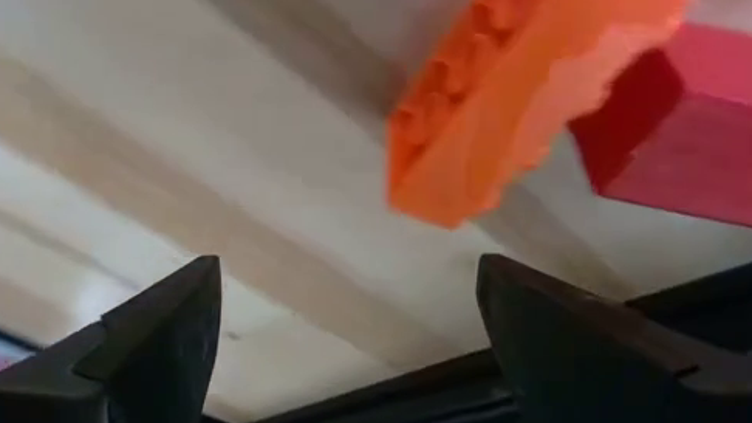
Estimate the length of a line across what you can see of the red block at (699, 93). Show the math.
True size ≈ 4.0 cm
Endpoints: (676, 211), (713, 27)
Apparent size = √((713 − 676)² + (211 − 27)²) = 188 px
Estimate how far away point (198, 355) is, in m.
0.087
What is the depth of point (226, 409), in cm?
31.8
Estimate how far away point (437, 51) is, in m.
0.122
